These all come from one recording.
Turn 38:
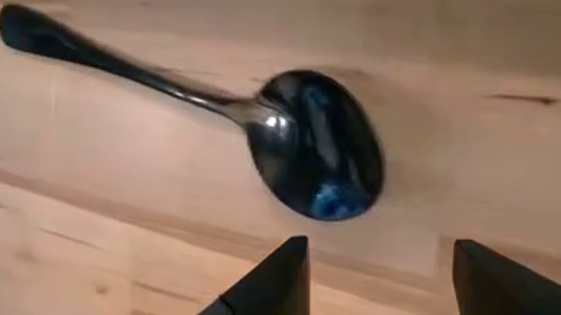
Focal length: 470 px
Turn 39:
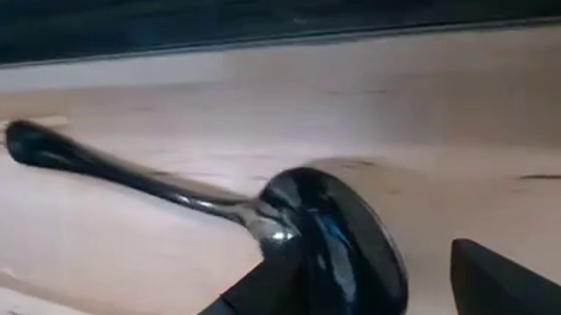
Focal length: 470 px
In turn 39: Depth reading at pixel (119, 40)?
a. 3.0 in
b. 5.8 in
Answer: b
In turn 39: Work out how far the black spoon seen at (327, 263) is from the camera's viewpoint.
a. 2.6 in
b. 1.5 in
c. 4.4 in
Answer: c
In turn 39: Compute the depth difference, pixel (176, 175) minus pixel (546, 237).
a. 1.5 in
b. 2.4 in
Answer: b
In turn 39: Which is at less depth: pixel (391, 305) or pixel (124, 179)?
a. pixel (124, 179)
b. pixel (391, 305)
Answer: b
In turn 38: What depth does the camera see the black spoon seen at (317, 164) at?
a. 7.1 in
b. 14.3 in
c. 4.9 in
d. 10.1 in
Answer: c
